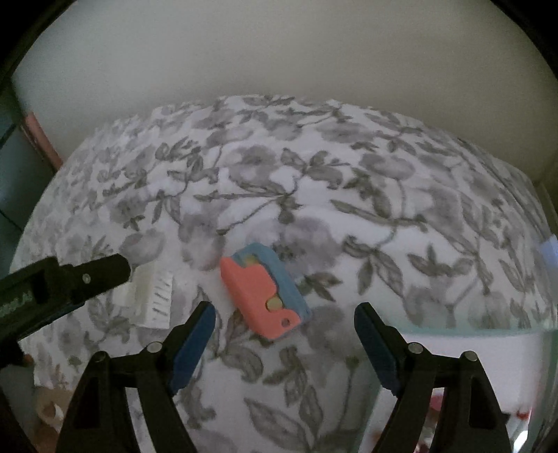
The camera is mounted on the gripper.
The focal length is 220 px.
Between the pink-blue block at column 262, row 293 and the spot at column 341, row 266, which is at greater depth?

spot at column 341, row 266

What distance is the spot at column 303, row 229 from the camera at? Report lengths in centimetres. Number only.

17.8

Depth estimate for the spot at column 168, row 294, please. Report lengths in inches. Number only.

6.5

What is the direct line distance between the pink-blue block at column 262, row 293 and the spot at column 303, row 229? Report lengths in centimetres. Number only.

6.5

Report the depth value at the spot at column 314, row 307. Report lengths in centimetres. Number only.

15.7

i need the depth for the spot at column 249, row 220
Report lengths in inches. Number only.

7.4

